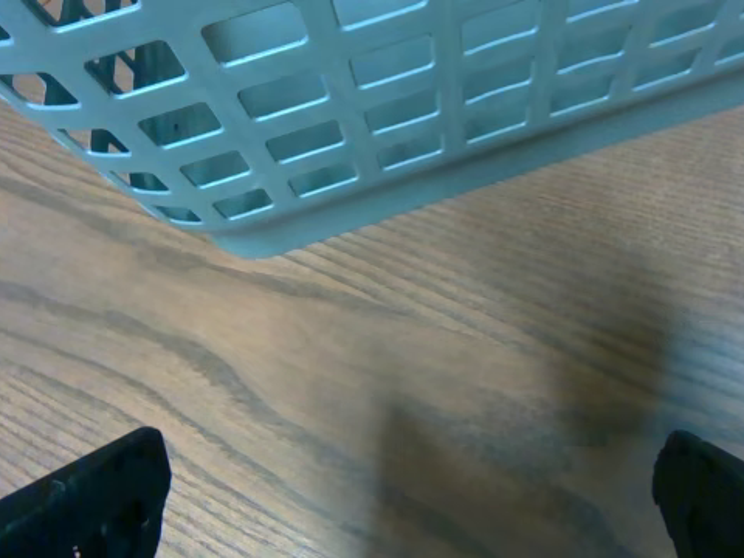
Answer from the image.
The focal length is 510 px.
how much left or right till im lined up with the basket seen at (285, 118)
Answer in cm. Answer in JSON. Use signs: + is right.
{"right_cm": -3.9}
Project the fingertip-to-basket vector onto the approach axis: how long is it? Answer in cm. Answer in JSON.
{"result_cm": 9.7}
